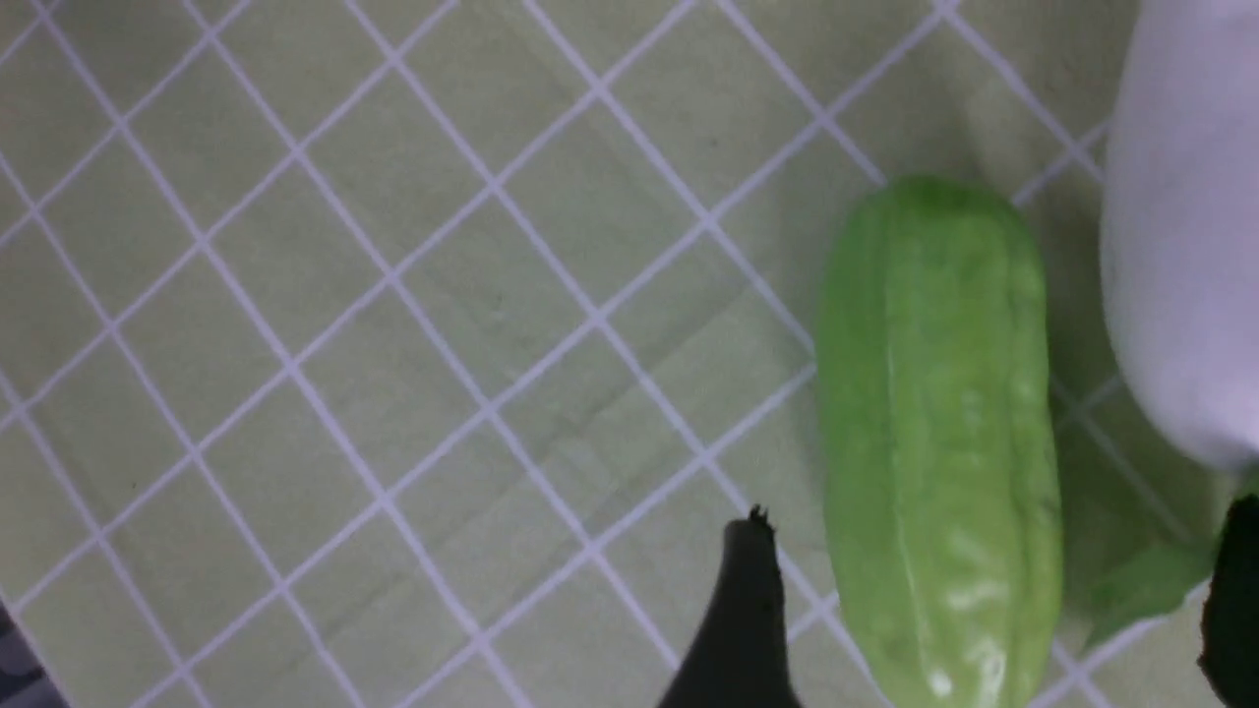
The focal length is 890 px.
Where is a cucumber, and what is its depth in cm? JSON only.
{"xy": [940, 432], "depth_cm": 18.1}
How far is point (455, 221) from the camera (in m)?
0.25
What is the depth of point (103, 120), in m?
0.28
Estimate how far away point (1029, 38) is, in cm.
22.7
